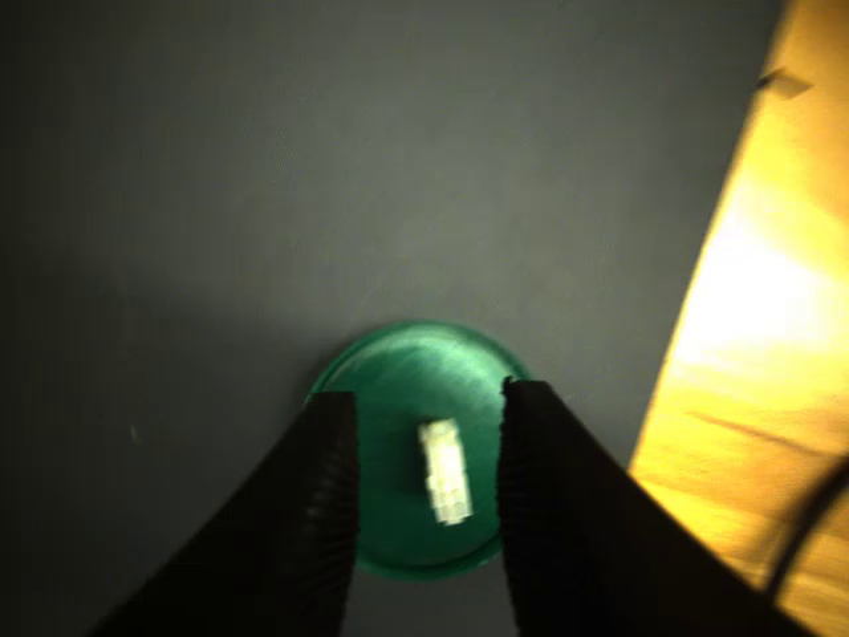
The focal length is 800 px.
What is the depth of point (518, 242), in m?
0.204
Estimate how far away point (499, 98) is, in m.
0.199
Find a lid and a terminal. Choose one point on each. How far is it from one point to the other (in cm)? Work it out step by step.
Lid: pixel (398, 377), depth: about 20.4 cm
Terminal: pixel (446, 471), depth: about 18.4 cm
Difference in the image plane: about 2.3 cm
Depth difference = 20.4 - 18.4 = 2.0 cm
Distance = sqrt(difference in the image plane^2 + depth difference^2) = sqrt(2.3^2 + 2.0^2) = 3.0 cm
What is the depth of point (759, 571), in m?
0.224
